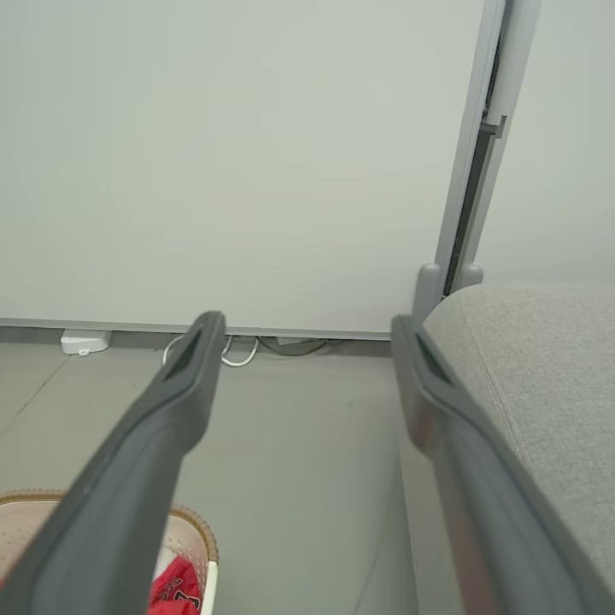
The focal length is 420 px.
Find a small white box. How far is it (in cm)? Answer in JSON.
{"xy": [80, 342], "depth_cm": 89.1}
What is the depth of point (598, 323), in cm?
39.3
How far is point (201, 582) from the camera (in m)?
0.42
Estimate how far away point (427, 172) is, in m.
0.69
